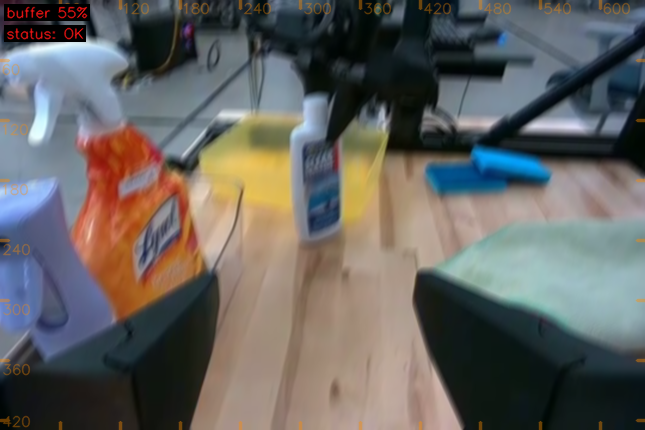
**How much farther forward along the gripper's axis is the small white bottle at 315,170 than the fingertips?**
0.339 meters.

